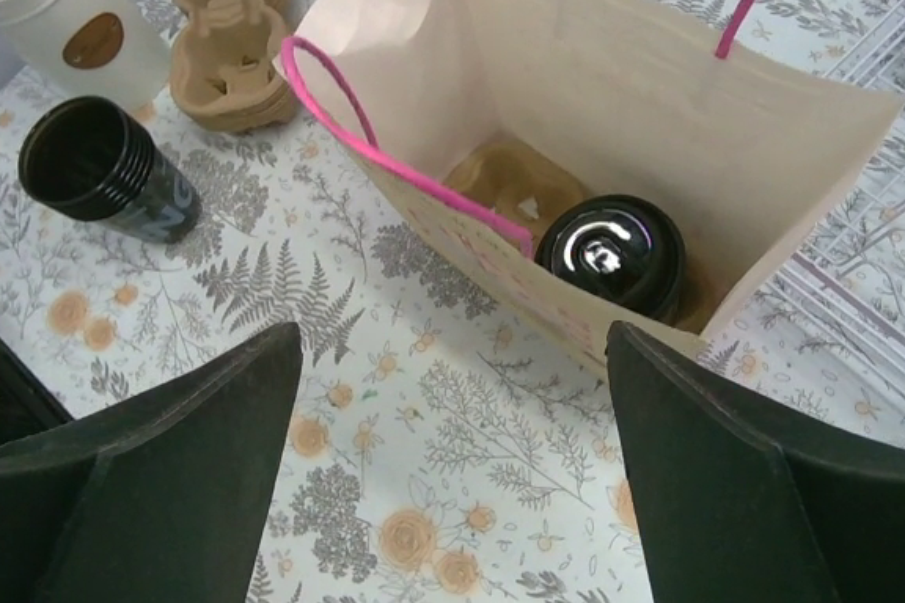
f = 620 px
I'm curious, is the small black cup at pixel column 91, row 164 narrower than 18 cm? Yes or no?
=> yes
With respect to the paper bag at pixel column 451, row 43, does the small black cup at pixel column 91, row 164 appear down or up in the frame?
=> down
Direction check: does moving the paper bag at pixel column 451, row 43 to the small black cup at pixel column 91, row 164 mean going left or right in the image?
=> left
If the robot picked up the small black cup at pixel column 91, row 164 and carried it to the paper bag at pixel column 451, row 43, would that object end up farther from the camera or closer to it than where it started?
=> closer
